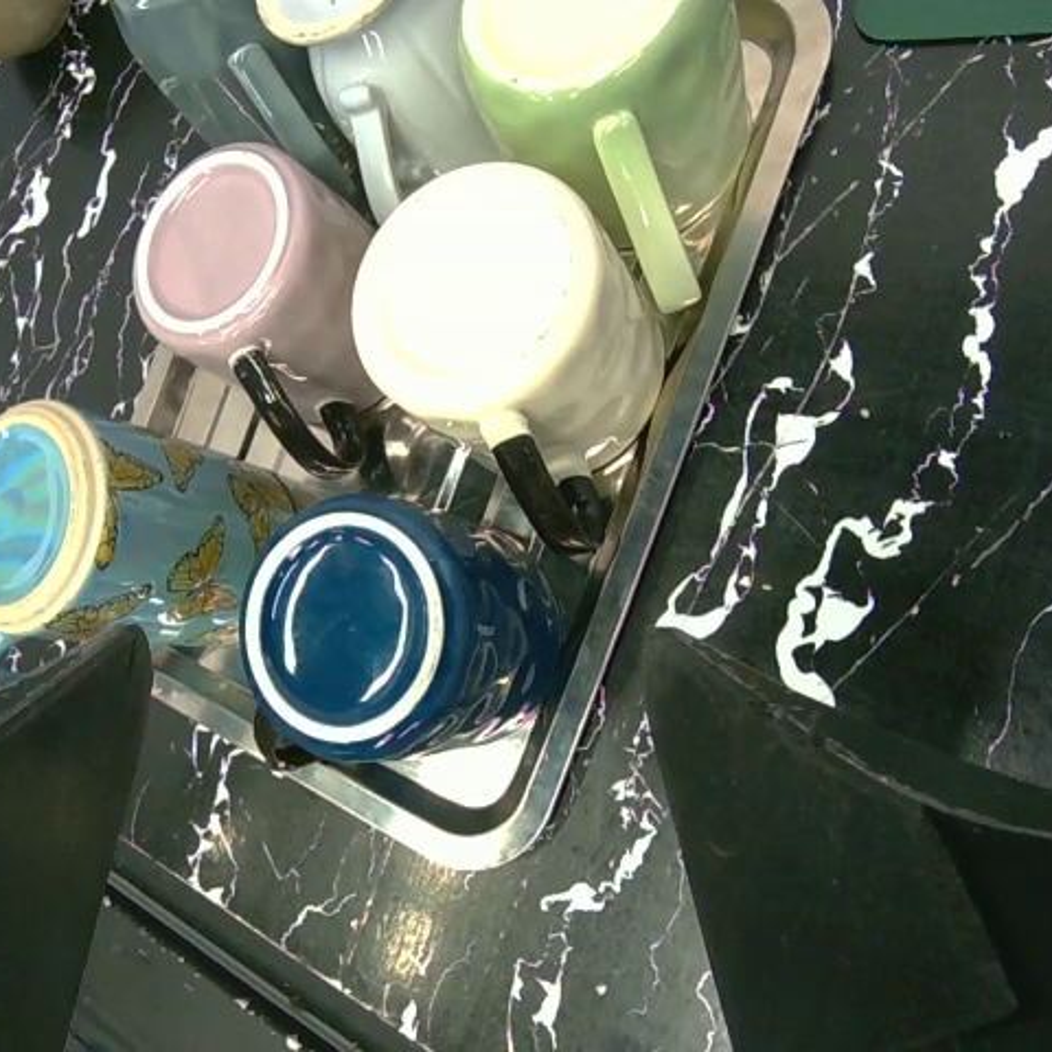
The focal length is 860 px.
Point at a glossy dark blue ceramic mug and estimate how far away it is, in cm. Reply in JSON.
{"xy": [397, 625], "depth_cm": 25.4}
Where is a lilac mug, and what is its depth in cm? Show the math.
Location: (250, 250)
Edges: (220, 376), (359, 218)
Size in pixels = √((359 − 220)² + (376 − 218)²) = 210 px
Actual size ≈ 7.8 cm
Distance from the camera = focal length × actual size / size in pixels = 860 × 7.8 / 210 = 31.9 cm
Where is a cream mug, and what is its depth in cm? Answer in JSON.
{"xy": [505, 323], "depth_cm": 25.1}
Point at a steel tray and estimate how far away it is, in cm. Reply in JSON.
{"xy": [470, 809], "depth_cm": 32.0}
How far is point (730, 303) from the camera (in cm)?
29.8
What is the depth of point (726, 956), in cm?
11.2
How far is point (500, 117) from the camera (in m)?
0.273
